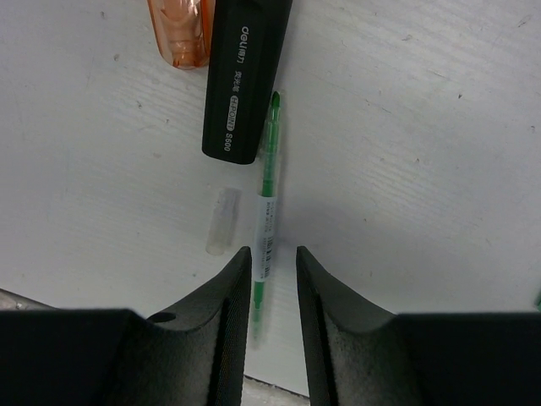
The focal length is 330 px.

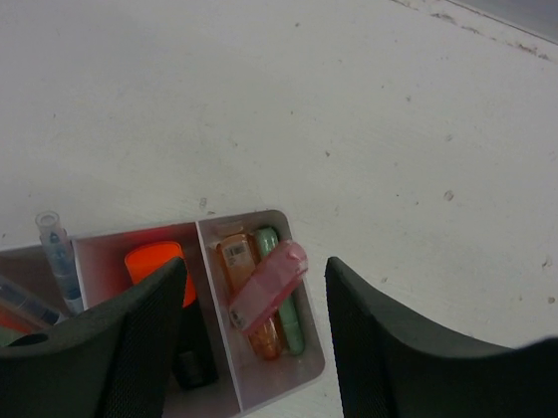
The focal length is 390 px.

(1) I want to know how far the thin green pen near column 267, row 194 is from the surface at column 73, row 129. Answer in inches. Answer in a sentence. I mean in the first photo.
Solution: The straight-line distance between the thin green pen near column 267, row 194 and the surface at column 73, row 129 is 3.8 inches.
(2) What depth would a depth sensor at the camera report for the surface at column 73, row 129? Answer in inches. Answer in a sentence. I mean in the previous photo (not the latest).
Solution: The surface at column 73, row 129 lies at roughly 6.1 inches from the camera.
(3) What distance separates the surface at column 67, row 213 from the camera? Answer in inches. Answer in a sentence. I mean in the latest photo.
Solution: In camera coordinates, the surface at column 67, row 213 has a depth of 10.7 inches.
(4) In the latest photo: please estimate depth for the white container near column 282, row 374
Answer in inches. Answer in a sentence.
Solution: The white container near column 282, row 374 has a depth from the camera of 7.7 inches.
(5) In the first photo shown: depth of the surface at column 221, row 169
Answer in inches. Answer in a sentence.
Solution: From the lens, the surface at column 221, row 169 is about 6.2 inches away.
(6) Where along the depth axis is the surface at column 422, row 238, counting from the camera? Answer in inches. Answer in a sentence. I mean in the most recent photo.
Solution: The z-distance from the camera to the surface at column 422, row 238 is 11.4 inches.
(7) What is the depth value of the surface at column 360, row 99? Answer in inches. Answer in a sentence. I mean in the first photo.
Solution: The surface at column 360, row 99 has a depth from the camera of 5.4 inches.
